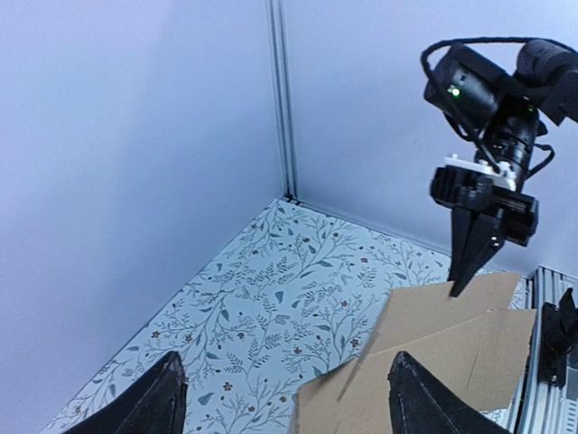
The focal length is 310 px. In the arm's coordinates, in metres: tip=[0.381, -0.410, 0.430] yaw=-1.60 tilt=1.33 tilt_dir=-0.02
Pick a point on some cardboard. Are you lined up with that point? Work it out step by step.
Cardboard: pixel (484, 377)
Spot straight below the gripper: below the image
Error right in the image ≈ 0.264 m
Error up in the image ≈ 0.074 m
Image right, in the arm's axes = (cos(yaw), sin(yaw)) = (cos(-1.60), sin(-1.60)) = (-0.029, -1.000)
Image up, in the arm's axes = (-sin(yaw), cos(yaw)) = (1.000, -0.029)
Move = error right × image right + error up × image up = 0.264 × (-0.029, -1.000) + 0.074 × (1.000, -0.029) = (0.066, -0.266) m
Target = tip + move = (0.381, -0.410) + (0.066, -0.266) = (0.447, -0.676) m
Distance to move = √(0.066² + (-0.266)²) = 0.274 m
Lined up (within 0.02 m)? 0.274 ≥ 0.02, so no
